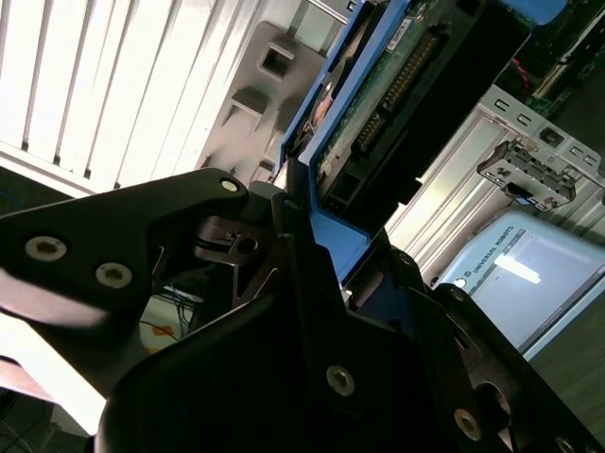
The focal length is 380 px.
Input: Taking depth into account, what's the distance between the point at (36, 427) and the point at (216, 149), in inches? Reply in plain English.
Output: Roughly 84.8 inches in a straight line.
Input: Check whether the point at (36, 427) lies at a greater depth than the point at (176, 409). Yes or no?
Output: yes
Input: How far off is the point at (462, 328) from whoever took this picture, in inches? Reply in plain English.
Output: 4.3 inches, roughly.
Input: How far is the point at (477, 377) from me, looking through this camera, in inches? Reply in plain English.
Output: 4.0 inches from the camera.
Input: Say whether the point at (216, 149) is located less than 43 inches from the camera that shot this. Yes or no?
Output: yes
Input: How far is the point at (462, 328) located from the point at (291, 140), in inches? Reply in plain English.
Output: Somewhere around 6.0 inches.
Input: Estimate depth: the point at (445, 401). Use inches. Reply in plain English.
Output: 2.8 inches from the camera.
